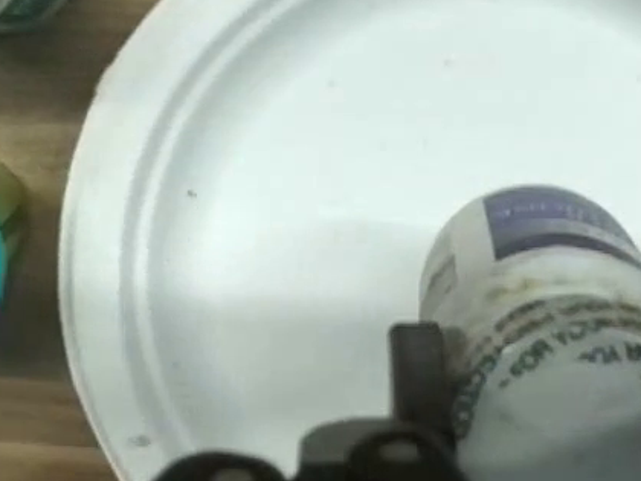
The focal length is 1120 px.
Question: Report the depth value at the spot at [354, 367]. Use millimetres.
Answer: 312

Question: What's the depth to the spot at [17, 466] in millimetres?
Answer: 320

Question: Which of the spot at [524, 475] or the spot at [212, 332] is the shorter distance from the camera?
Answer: spot at [524, 475]

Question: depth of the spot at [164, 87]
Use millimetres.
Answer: 279

